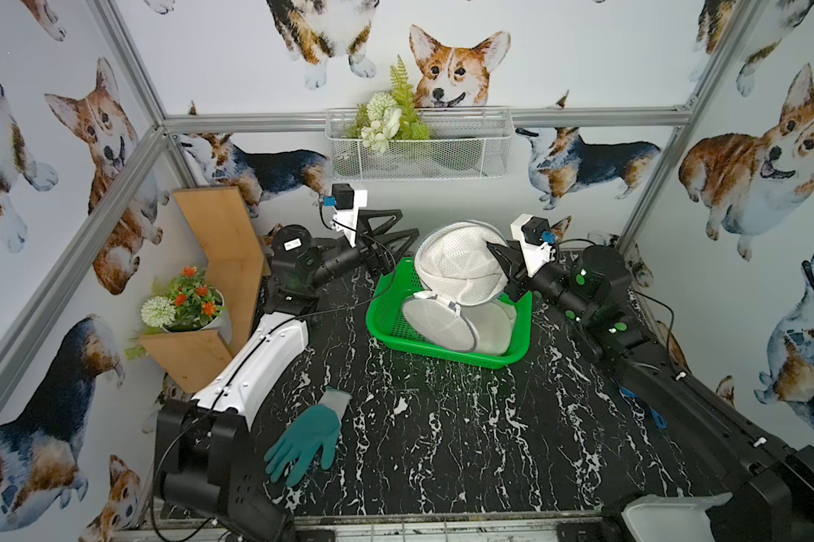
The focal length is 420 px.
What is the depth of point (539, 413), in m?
0.93
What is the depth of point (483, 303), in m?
0.71
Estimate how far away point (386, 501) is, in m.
0.81
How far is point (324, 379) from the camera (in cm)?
98.2
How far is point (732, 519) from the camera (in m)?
0.44
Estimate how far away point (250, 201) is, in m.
1.13
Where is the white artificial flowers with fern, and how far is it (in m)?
(385, 118), 0.806 m
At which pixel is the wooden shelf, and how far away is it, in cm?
(223, 227), 105.0 cm
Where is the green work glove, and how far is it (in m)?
(313, 427), 0.911 m
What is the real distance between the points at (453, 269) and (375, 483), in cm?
46.7
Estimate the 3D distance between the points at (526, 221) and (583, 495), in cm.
57.2
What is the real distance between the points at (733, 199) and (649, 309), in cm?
38.7
